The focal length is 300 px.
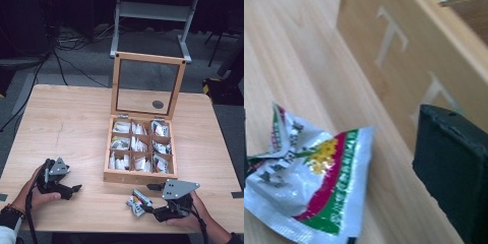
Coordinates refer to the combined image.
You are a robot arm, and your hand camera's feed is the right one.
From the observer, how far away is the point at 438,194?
3.73 inches

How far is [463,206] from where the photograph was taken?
0.084 m

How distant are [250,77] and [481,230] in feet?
0.536

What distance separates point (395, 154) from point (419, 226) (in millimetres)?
41

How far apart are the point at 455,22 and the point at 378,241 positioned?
0.109m

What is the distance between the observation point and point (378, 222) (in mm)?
162

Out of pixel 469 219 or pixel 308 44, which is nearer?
pixel 469 219

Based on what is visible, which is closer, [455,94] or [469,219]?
[469,219]

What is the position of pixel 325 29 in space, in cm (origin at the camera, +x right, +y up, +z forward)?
(-3.2, 7.2, 23.2)

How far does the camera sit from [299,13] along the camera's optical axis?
23.7 cm

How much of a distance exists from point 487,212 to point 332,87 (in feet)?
0.464

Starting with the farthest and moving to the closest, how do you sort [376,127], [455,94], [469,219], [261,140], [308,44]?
[308,44], [376,127], [261,140], [455,94], [469,219]

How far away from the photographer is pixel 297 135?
15.5 centimetres

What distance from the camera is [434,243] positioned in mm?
163

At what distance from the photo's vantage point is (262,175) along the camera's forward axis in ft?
0.455

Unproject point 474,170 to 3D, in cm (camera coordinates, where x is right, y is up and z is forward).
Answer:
(2.5, -1.1, 7.8)

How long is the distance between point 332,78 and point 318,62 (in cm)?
1.8

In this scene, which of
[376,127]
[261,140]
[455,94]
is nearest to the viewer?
[455,94]

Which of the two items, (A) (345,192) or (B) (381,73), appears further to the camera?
(B) (381,73)

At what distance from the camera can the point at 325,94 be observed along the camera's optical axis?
0.199m

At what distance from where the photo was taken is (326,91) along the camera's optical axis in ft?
0.658

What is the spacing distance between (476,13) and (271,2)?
0.160 metres

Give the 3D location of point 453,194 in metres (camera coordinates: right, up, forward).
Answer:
(0.022, -0.019, 0.087)
